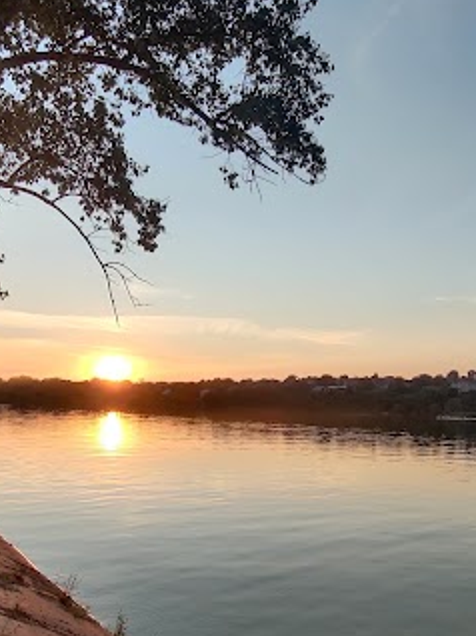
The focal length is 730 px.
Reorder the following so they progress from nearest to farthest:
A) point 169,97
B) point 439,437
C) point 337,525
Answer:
1. point 169,97
2. point 337,525
3. point 439,437

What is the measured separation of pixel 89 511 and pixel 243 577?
34.8 feet

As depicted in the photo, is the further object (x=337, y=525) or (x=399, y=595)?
(x=337, y=525)

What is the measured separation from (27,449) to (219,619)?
39.6 m

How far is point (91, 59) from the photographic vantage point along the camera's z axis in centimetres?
1437

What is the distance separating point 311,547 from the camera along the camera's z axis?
67.9 ft

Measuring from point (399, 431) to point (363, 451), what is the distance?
2731 centimetres

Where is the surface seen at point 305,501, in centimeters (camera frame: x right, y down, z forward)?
(272, 750, 2938)

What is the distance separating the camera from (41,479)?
115 feet

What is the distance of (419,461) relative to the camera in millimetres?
46717

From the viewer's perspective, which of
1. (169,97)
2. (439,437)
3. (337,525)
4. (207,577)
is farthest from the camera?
(439,437)

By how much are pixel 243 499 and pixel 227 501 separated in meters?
0.87

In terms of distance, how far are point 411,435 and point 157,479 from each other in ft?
139

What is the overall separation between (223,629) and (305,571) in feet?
16.7

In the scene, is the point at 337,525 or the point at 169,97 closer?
the point at 169,97

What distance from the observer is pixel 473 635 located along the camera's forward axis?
44.2ft

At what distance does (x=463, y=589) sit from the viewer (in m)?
16.9

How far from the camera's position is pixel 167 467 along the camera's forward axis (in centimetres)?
4131

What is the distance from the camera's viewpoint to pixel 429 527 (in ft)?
80.8

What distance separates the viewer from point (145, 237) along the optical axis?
579 inches

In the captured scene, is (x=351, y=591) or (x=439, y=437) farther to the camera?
(x=439, y=437)

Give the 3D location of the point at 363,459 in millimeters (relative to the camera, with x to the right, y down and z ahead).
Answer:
(7968, 9130, 46717)

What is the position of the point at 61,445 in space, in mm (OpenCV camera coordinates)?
(-13408, 9674, 54184)
